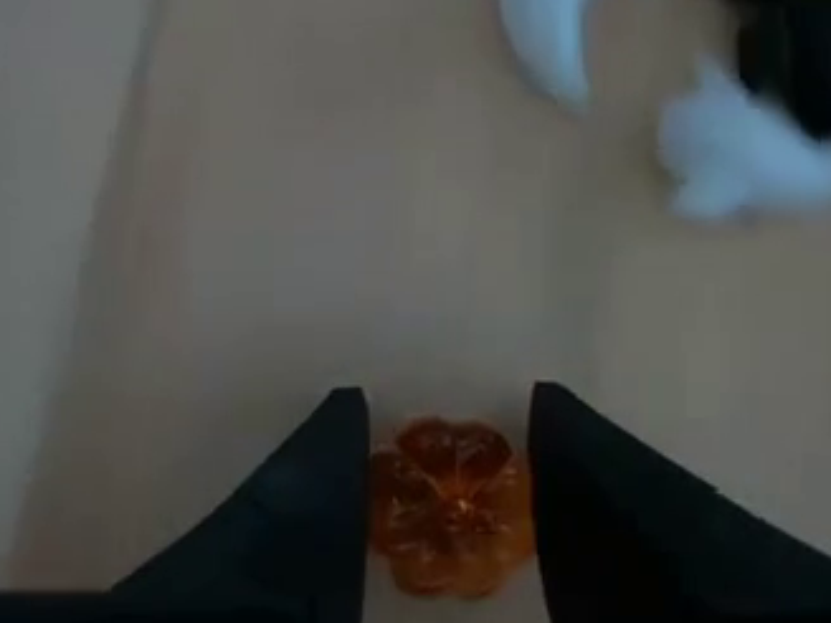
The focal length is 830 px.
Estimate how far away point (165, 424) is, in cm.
10.7
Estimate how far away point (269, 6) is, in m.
0.116
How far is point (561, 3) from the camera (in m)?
0.114
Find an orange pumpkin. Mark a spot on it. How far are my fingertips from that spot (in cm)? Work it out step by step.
Where the fingertips would meet: pixel (439, 425), depth ≈ 10.9 cm
Orange pumpkin: pixel (452, 507), depth ≈ 10.1 cm
Forward = object depth − fingertip depth = 10.1 − 10.9 = -0.8 cm
Right of the fingertips ≈ 0.1 cm
Down from the fingertips ≈ 0.9 cm
Total distance = √(forward² + right² + down²) = √((-0.8)² + 0.1² + 0.9²) = 1.2 cm
